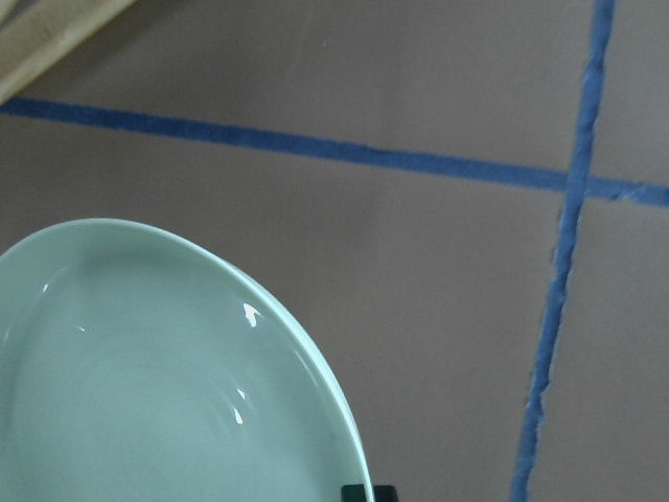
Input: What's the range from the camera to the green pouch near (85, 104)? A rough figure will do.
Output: Not in this picture.
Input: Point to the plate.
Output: (157, 387)
